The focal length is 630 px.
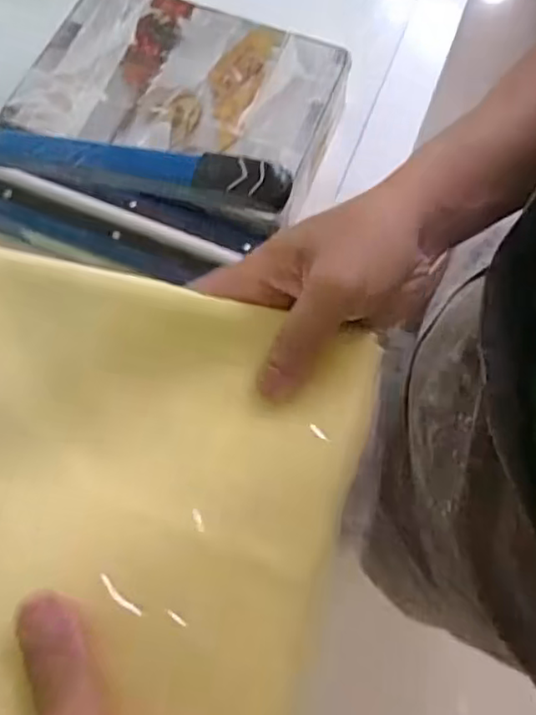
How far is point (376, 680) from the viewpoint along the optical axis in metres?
0.53

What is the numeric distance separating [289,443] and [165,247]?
0.30 metres

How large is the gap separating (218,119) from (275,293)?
1.019 feet

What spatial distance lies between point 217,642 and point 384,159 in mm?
851

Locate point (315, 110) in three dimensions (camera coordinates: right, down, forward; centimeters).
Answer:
(4.6, -24.1, 57.0)

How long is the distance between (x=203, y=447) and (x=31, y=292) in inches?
5.26

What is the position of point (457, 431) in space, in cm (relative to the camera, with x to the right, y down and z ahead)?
(11.7, 3.7, 42.0)

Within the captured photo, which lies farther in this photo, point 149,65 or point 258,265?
point 149,65

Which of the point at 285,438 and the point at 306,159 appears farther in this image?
the point at 306,159

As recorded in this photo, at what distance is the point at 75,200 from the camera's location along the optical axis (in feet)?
1.82

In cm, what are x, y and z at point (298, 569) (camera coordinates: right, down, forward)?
(1.2, 7.9, 29.9)

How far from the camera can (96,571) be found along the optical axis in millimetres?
295

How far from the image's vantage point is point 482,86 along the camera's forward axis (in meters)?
2.02

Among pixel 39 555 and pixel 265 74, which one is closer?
pixel 39 555

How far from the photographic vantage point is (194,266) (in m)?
0.55

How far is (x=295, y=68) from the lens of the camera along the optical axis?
0.58 metres

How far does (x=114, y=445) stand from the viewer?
0.32 metres

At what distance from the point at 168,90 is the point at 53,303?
33.1 centimetres

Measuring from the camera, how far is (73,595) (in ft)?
0.95

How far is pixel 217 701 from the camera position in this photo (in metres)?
0.29

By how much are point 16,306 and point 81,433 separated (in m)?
0.09
